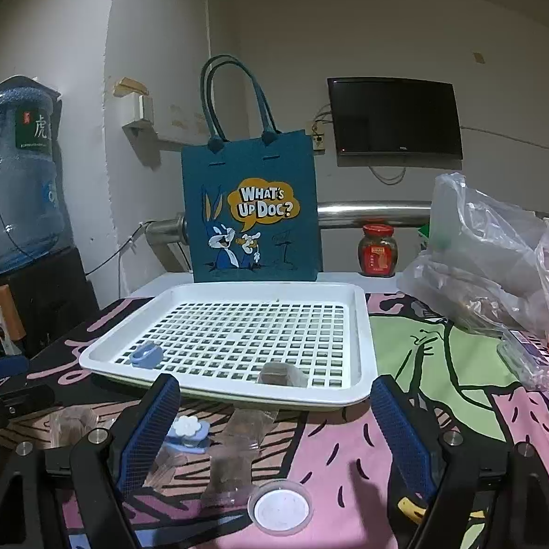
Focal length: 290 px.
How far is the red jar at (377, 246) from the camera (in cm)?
57.5
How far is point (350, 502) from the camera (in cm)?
14.8
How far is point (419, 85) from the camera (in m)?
1.117
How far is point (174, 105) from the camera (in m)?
0.728
